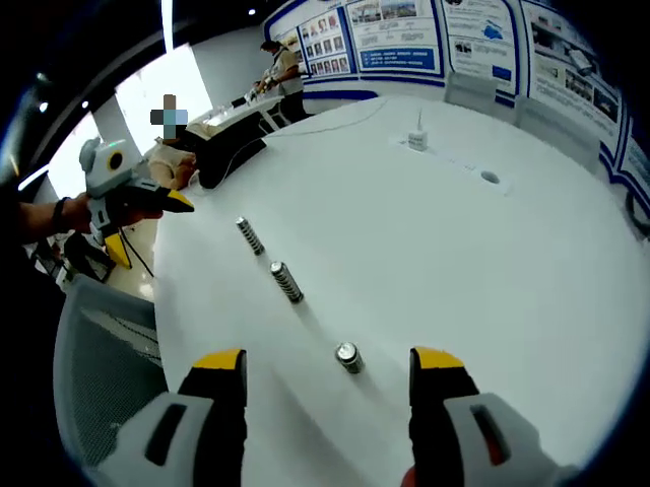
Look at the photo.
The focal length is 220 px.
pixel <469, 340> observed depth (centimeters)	15.4
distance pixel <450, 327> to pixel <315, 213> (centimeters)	23.4
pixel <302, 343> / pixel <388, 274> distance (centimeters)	11.4
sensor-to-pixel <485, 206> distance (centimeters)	25.4
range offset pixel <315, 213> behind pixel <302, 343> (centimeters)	12.1
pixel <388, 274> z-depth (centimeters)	22.2
